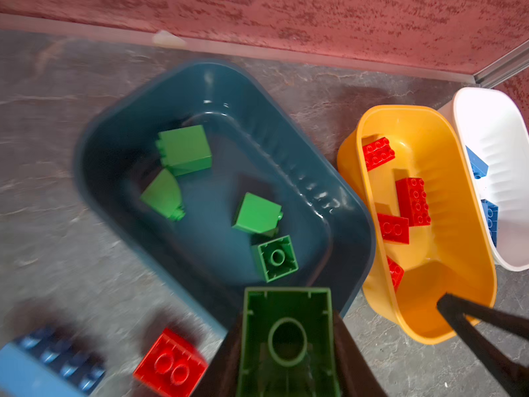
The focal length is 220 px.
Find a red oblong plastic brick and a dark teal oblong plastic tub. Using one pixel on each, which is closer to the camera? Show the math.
Red oblong plastic brick: at (411, 195), depth ≈ 30.6 cm
Dark teal oblong plastic tub: at (267, 161), depth ≈ 26.6 cm
Comparison: 26.6 < 30.6
Answer: dark teal oblong plastic tub
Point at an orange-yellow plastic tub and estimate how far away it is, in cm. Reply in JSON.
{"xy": [446, 262], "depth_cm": 31.6}
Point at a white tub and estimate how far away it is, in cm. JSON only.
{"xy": [484, 116], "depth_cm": 38.6}
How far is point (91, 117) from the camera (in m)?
0.220
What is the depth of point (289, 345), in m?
0.078
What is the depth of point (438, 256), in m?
0.323
